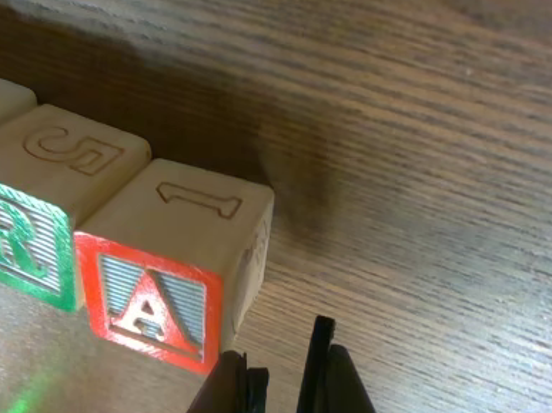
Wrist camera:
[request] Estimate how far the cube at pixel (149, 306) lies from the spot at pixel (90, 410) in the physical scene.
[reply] 0.131m
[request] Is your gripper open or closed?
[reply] It looks slightly open, with a narrow gap between its dark parts.
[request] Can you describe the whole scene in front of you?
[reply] A row of wooden alphabet blocks sits on a brown wood-grain surface at the left of the view. One block has a red-framed letter A on its side and a 1 on top, and the next has a green-framed R and a 5 on top, with a bit of a third block at the edge. Dark gripper parts show at the bottom, and there is a faint green glow in the lower left corner.
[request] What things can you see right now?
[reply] I can see wooden letter blocks, a wood-grain surface and the black parts of my gripper.
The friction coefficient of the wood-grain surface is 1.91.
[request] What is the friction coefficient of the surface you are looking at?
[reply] The surface's friction coefficient is 1.91.
